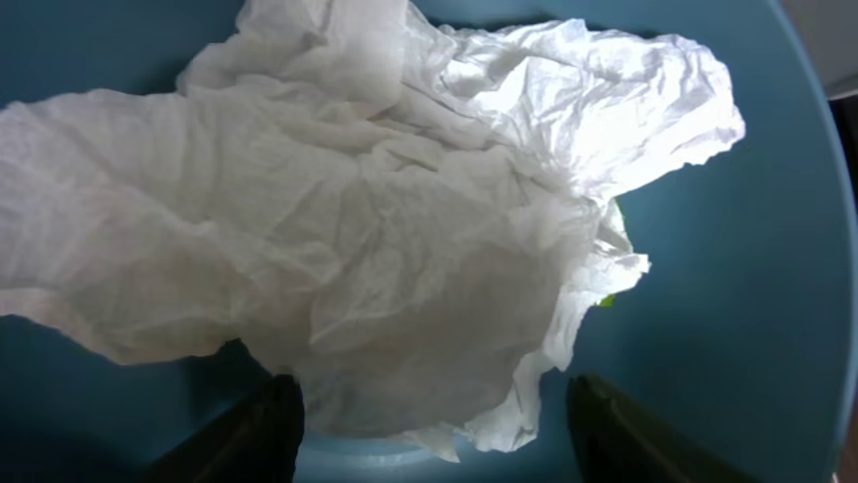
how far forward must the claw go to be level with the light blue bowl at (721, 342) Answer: 2.0cm.
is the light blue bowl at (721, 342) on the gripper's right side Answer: Yes.
